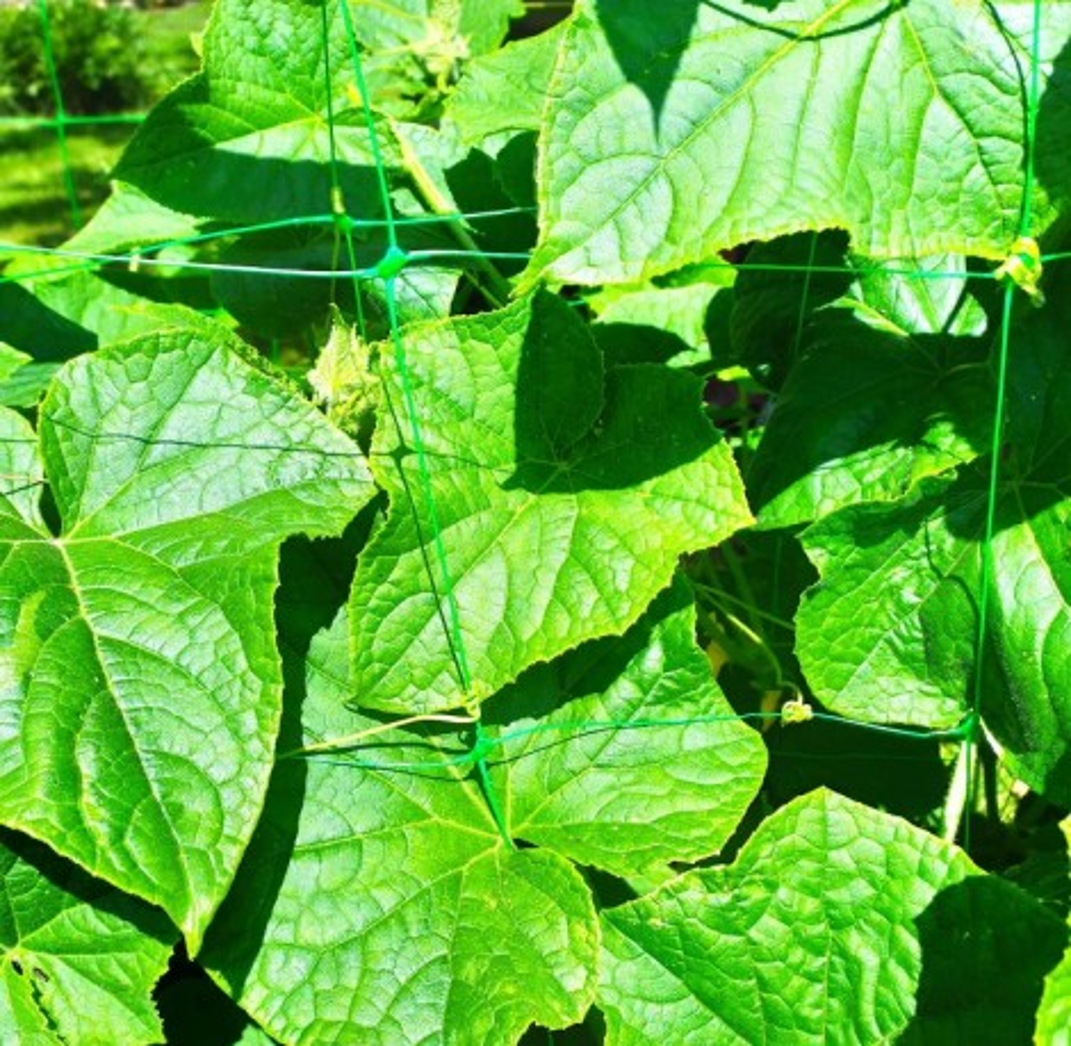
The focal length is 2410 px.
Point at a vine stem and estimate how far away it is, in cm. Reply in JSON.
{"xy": [456, 226], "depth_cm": 78.7}
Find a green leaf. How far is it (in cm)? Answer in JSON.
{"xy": [525, 502], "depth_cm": 71.3}
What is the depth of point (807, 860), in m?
0.688
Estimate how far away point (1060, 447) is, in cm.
71.1
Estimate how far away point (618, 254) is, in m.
0.624
